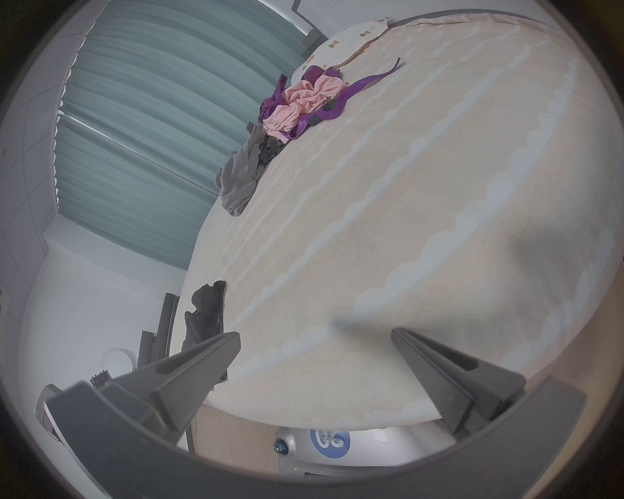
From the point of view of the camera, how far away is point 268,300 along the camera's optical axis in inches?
7.59

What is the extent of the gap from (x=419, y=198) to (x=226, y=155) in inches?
68.93

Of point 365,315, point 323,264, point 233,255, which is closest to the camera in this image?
point 365,315

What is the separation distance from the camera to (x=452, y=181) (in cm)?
8.8

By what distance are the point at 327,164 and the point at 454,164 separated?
0.15 metres

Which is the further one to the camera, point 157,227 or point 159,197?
point 157,227

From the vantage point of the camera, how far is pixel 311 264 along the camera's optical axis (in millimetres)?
162

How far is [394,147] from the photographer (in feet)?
0.44

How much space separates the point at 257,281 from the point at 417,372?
21.3 cm

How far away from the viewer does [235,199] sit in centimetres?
40.4

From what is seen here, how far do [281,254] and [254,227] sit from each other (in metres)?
0.14

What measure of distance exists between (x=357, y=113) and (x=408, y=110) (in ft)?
0.30

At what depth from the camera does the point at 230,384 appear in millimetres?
191

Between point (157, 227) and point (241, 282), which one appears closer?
point (241, 282)

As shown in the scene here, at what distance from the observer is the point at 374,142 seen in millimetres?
157

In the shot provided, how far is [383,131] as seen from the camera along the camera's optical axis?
0.498 ft

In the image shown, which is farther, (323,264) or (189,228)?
(189,228)

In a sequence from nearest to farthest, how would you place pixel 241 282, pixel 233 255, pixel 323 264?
pixel 323 264, pixel 241 282, pixel 233 255

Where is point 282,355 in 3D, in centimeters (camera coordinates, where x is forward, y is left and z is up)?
(14.3, 2.8, -10.0)

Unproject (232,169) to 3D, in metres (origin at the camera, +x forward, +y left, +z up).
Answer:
(0.385, 0.203, 0.209)

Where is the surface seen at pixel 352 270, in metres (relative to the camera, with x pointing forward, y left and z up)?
(0.126, -0.031, -0.016)

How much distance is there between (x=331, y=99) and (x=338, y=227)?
0.997 ft

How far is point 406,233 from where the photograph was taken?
0.341ft
